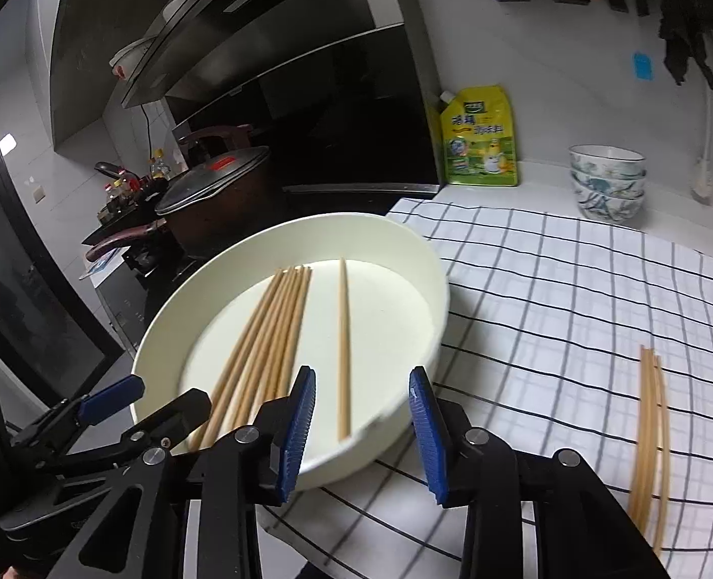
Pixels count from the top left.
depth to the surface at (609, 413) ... 16 centimetres
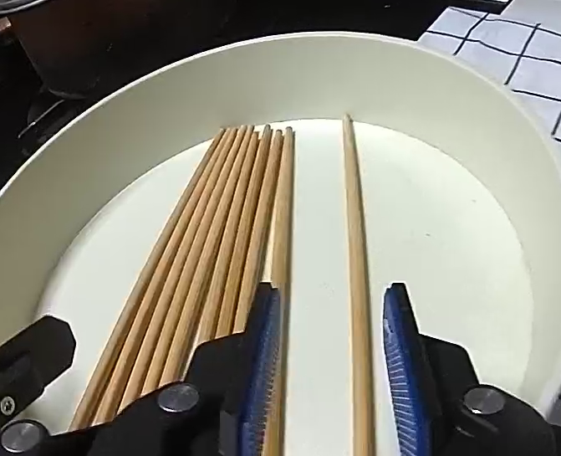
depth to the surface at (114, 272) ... 28 centimetres
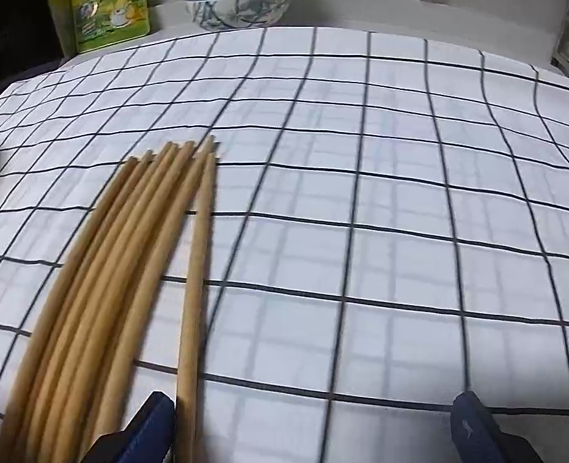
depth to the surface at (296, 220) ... 17 centimetres
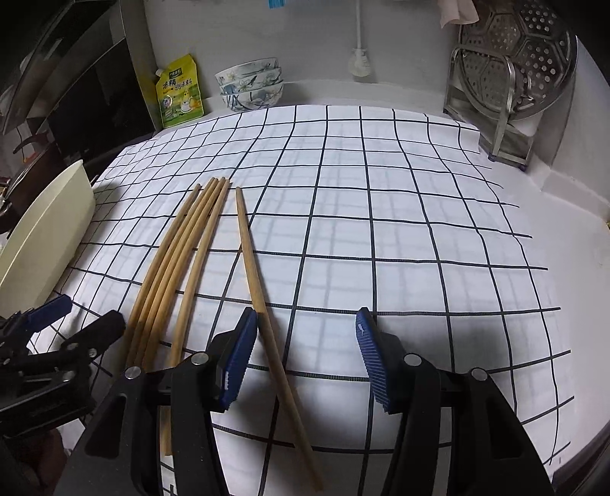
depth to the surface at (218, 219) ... 19 centimetres
